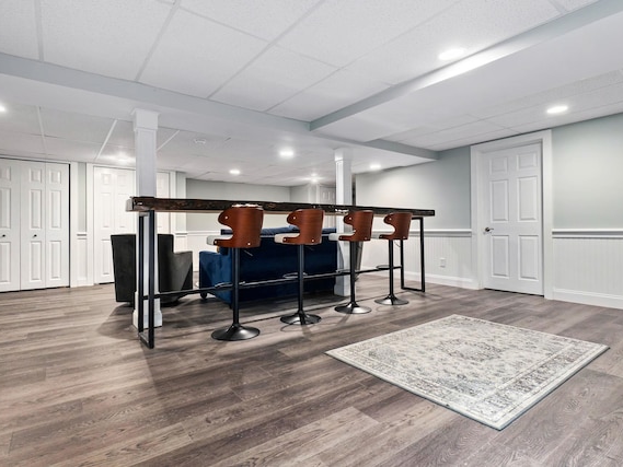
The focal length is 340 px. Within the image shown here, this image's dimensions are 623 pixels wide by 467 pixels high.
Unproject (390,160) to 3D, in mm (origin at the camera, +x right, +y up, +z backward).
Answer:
(1374, 1283, -6072)

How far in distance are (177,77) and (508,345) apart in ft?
11.8

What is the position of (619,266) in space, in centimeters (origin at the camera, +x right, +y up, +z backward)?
(365, -39, -420)

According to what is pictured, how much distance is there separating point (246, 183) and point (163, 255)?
5127mm

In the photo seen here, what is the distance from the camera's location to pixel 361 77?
3139 millimetres

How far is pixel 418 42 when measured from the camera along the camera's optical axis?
256cm

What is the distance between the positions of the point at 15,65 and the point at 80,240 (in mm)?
4235

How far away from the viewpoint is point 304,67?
2929 millimetres

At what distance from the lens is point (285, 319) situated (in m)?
3.52

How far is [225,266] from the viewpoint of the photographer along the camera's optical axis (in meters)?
4.18

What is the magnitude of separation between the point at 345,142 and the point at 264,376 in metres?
3.53

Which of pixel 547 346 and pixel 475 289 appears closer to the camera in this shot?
pixel 547 346

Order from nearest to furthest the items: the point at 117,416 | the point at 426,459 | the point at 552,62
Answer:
the point at 426,459, the point at 117,416, the point at 552,62

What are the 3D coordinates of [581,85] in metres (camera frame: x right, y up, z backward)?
(2.61, 1.43, -3.40)

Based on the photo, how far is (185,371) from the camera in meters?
2.28

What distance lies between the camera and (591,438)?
158cm

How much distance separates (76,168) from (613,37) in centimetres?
725

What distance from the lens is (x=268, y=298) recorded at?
15.4 ft

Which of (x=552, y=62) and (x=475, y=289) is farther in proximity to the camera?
(x=475, y=289)

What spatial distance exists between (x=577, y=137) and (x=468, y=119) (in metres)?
1.48

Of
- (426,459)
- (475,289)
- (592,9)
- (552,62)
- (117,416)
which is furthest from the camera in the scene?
(475,289)

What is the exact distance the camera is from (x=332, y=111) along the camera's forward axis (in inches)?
158

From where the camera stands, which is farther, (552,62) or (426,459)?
(552,62)
